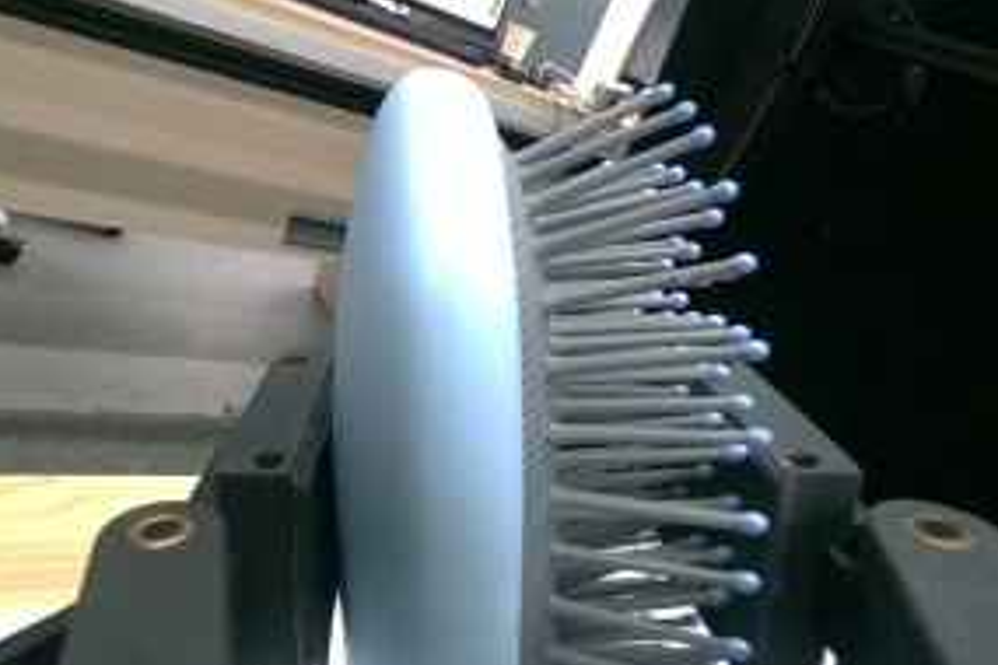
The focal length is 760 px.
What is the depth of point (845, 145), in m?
1.24
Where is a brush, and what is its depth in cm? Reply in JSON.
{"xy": [499, 652], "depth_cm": 7.1}
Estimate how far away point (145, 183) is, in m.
1.24
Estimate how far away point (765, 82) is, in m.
1.18
